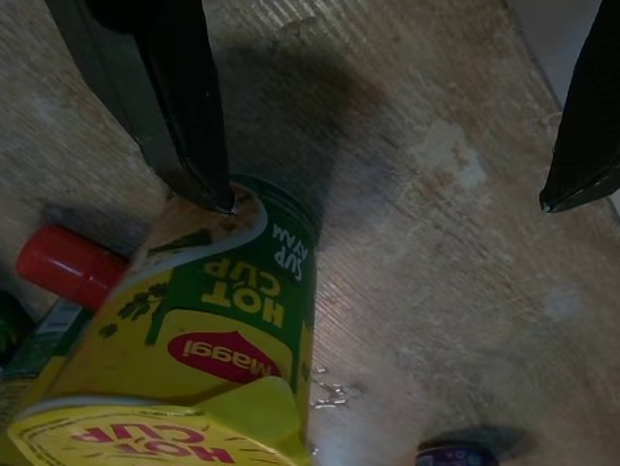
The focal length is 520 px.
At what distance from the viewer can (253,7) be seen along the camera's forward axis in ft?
0.549

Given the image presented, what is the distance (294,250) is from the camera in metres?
0.199

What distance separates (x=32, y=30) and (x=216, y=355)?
0.127 meters

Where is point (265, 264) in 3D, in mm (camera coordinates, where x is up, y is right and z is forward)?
(-11, -15, 183)

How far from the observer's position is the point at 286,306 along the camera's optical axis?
0.178 meters

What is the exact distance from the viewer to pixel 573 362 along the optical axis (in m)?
0.278

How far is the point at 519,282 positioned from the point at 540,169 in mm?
67

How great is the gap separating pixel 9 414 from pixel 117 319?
103mm

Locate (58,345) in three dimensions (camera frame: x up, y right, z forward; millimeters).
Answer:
(-53, -117, 246)

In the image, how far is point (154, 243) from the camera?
19.0 centimetres

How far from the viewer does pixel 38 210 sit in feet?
0.819

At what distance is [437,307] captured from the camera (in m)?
0.260

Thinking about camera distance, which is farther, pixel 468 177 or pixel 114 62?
pixel 468 177

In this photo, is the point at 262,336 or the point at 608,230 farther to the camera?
the point at 608,230

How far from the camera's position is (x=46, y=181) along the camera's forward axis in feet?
0.771

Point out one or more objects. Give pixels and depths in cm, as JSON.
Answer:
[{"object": "cup", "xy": [178, 364], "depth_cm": 14.4}]

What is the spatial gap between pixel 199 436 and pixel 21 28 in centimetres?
14.7

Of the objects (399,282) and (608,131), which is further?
(399,282)
